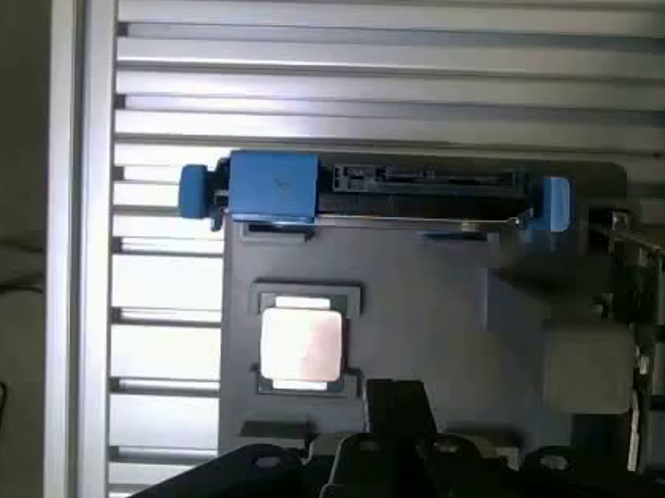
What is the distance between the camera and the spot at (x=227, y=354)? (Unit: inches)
It's about 13.6 in away.
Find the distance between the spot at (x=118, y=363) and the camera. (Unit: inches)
Roughly 14.0 in from the viewpoint.
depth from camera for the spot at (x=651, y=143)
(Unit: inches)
The camera is 13.1 in from the spot at (x=651, y=143).
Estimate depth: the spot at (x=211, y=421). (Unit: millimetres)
356 mm or so.
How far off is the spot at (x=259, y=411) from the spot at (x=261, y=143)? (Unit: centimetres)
Somewhere around 14.7 cm.
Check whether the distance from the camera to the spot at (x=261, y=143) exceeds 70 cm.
No
